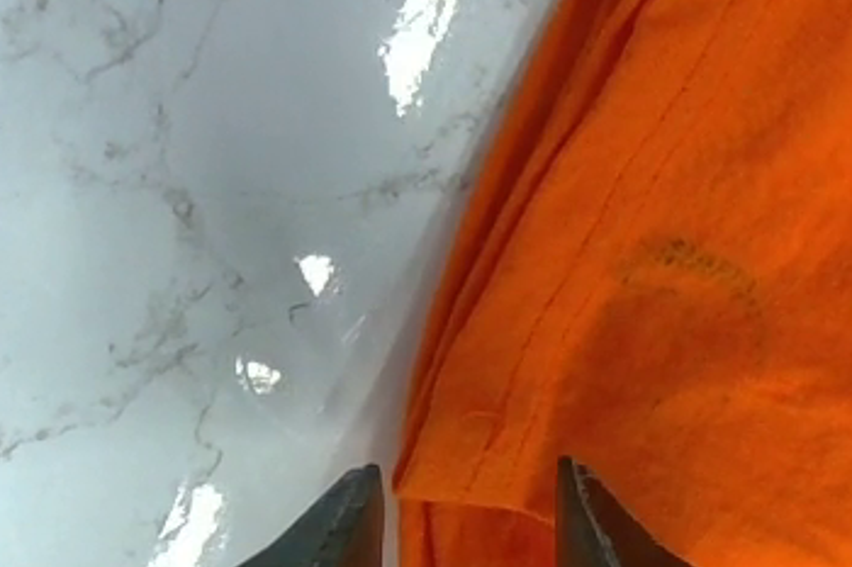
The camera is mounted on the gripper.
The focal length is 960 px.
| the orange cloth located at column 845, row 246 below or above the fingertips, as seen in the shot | above |
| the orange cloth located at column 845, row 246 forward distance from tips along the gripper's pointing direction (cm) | 3.7 |
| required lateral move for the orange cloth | right |
